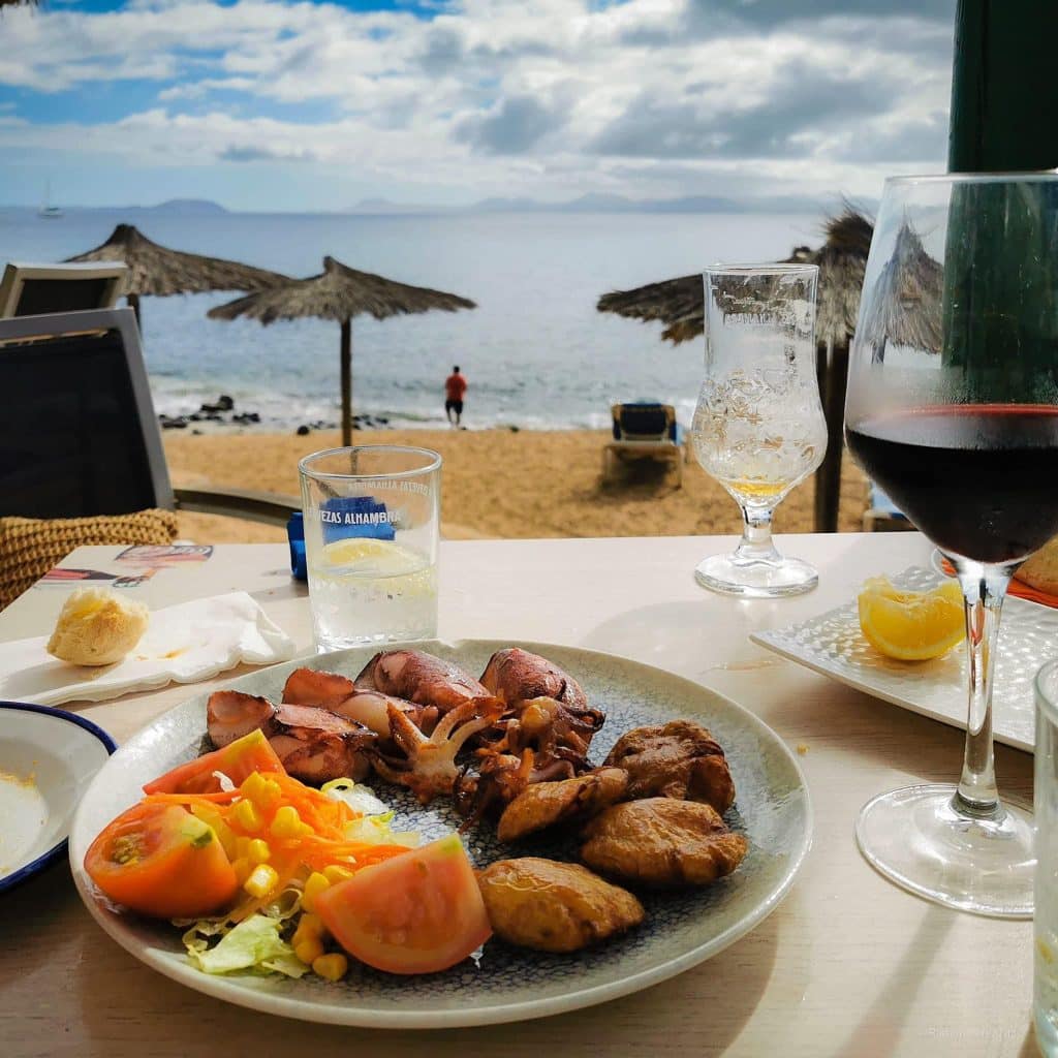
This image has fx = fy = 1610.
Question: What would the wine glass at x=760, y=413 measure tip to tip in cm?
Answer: About 20.1cm

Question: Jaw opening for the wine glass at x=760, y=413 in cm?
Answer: About 7.7cm

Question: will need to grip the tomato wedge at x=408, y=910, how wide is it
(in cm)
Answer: About 3.8cm

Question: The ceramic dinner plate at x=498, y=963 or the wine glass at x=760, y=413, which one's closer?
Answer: The ceramic dinner plate

